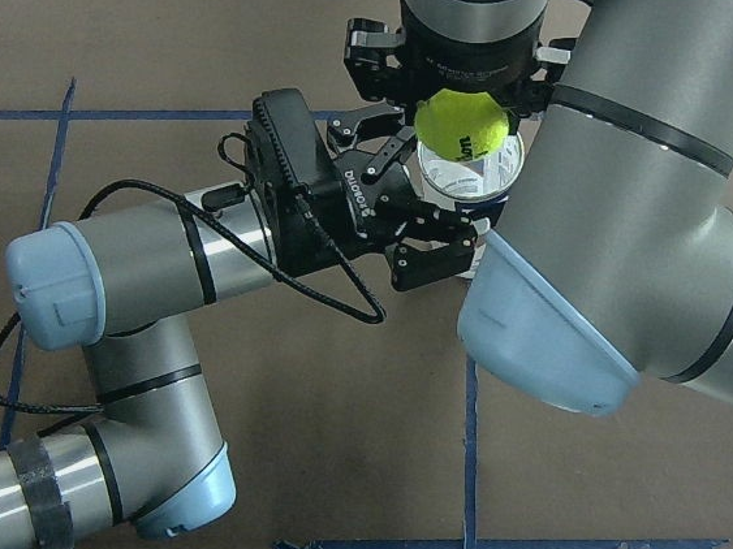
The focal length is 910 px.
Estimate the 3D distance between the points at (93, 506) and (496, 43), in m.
0.420
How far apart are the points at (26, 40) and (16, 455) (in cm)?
49.6
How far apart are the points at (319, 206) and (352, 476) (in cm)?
28.7
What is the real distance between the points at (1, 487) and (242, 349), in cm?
25.3
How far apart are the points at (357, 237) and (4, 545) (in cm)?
29.8
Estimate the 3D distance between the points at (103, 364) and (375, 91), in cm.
28.6
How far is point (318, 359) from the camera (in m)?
0.813
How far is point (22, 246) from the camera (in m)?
0.547
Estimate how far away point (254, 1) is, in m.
0.940
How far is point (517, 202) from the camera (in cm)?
34.4
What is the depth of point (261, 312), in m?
0.825
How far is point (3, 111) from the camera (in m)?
0.894
